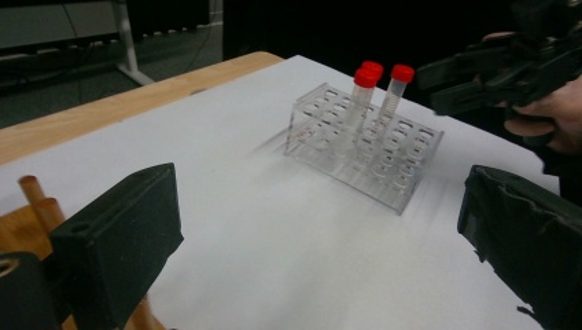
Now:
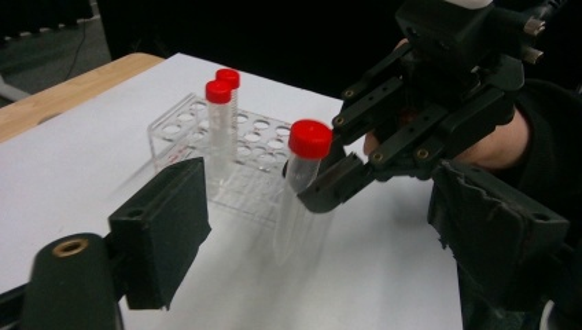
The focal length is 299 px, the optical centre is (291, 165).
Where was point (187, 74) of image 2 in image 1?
[304, 72]
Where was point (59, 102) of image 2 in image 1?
[205, 81]
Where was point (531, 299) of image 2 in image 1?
on the gripper
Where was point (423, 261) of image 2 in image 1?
hidden
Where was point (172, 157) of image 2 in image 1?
[301, 132]
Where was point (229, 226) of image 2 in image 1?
[343, 198]
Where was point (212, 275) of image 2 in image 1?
[328, 232]
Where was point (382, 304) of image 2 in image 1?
[484, 296]
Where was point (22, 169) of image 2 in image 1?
[185, 123]
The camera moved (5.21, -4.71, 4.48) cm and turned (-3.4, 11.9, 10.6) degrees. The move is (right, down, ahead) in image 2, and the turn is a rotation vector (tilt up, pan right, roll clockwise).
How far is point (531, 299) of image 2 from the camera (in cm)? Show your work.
Match in image 1: it moves with the camera, so can't triangulate
Estimated depth ≈ 6.7 cm
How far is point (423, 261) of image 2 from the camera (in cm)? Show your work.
Match in image 1: hidden, so can't triangulate
Estimated depth ≈ 28.9 cm
